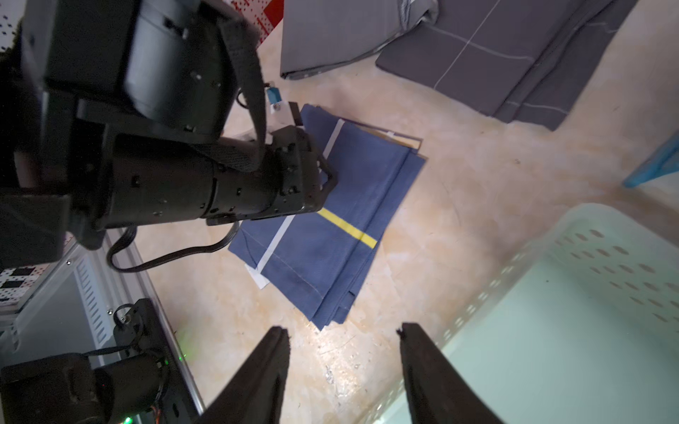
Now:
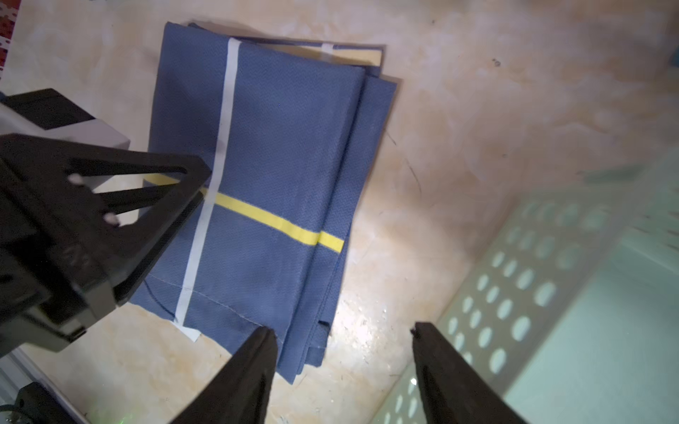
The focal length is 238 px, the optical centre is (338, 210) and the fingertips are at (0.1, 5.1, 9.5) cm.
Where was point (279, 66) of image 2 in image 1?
[361, 137]
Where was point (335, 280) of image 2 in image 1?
[365, 265]
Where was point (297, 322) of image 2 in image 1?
[335, 287]
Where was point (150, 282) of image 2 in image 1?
[248, 240]
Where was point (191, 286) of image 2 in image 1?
[273, 249]
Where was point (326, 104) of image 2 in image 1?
[383, 162]
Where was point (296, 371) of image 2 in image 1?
[325, 322]
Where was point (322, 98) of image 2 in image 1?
[382, 158]
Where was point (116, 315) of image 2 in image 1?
[223, 261]
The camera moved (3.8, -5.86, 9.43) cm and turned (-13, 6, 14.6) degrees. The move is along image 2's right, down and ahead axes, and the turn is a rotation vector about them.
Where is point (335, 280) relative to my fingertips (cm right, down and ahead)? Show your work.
Match in image 1: (365, 265)
Lens distortion: small
Corrected for the turn = (365, 265) rotated by (13, -6, -14.6) degrees = (346, 205)
Parallax in y = 205 - 280 = -75 px
Pixels from centre = 205 - 210 = -5 px
Depth = (focal length · move down - pixels from centre · move ahead) / parallax = (238 · (-5.86) - (-5) · 9.43) / (-75) = (-1394.68 - (-47.15)) / (-75) = -1347.53 / (-75) = 18.0 cm
Right of the camera ≈ -0.2 cm
Down from the camera ≈ 4.9 cm
Offset = (right, down, depth) - fingertips = (-0.2, 4.9, 18.0) - (0.1, 5.1, 9.5) = (-0.3, -0.2, 8.5) cm
Between the fingers? no
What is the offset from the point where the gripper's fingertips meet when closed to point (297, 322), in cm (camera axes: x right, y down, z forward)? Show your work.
Match in image 1: (335, 287)
Lens distortion: small
Corrected for the turn = (335, 287) rotated by (13, -6, -14.6) degrees = (323, 233)
Parallax in y = 233 - 322 = -89 px
Pixels from centre = 233 - 210 = 23 px
Depth = (focal length · move down - pixels from centre · move ahead) / parallax = (238 · (-5.86) - 23 · 9.43) / (-89) = (-1394.68 - 216.89) / (-89) = -1611.57 / (-89) = 18.1 cm
Right of the camera ≈ -3.2 cm
Down from the camera ≈ 8.0 cm
Offset = (right, down, depth) - fingertips = (-3.2, 8.0, 18.1) - (0.1, 5.1, 9.5) = (-3.3, 2.9, 8.6) cm
Between the fingers? no
